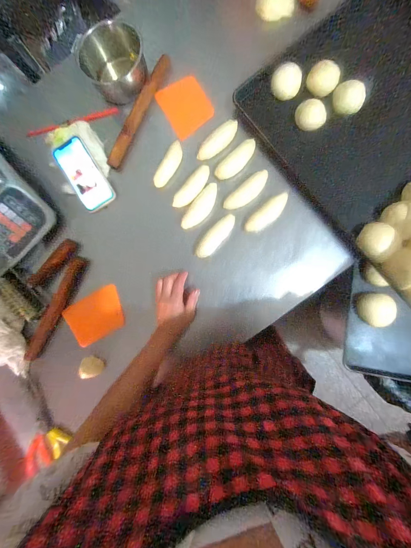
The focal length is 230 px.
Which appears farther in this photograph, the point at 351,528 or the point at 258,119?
the point at 258,119

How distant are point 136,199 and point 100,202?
0.078 metres

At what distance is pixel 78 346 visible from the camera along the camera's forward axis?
0.508 meters

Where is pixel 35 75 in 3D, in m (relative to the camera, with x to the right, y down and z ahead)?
(-0.841, -0.981, 1.157)

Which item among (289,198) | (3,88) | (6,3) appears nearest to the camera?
(289,198)

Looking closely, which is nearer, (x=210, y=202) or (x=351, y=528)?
(x=351, y=528)

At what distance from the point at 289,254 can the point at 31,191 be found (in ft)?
1.843

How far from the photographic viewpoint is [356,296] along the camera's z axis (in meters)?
0.682

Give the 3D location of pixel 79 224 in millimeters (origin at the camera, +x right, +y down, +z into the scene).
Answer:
(-281, -110, 522)

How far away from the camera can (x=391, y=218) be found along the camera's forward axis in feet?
1.434

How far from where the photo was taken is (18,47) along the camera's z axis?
1048 mm

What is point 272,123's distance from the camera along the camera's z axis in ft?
1.629

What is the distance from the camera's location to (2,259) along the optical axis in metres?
0.515

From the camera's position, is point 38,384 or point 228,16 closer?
point 38,384

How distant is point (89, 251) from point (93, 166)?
0.185 metres

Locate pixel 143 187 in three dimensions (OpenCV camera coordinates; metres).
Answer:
(-0.141, -0.198, 0.533)

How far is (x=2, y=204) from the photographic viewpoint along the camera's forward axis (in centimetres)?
48.5

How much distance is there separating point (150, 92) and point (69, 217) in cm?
33.2

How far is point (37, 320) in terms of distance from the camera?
19.86 inches

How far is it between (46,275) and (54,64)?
132.8cm

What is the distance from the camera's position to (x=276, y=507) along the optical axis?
0.158m

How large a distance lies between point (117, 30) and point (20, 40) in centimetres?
100.1

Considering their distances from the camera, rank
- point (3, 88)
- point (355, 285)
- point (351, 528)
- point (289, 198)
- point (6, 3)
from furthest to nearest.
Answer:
point (3, 88) > point (6, 3) > point (355, 285) > point (289, 198) > point (351, 528)
